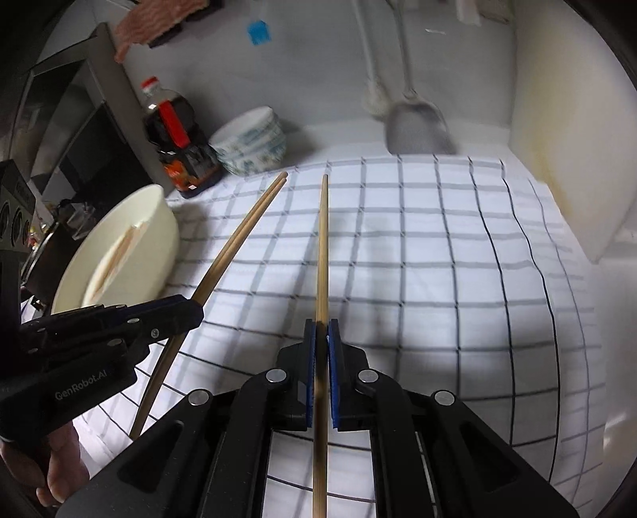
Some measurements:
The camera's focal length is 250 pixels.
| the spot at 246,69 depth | 301 mm |
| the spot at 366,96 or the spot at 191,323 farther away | the spot at 366,96 |
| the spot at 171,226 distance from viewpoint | 289 mm |
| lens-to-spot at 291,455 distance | 137 mm |
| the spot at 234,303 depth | 234 mm |
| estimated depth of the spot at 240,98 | 350 mm |
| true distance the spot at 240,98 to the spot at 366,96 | 226 mm |
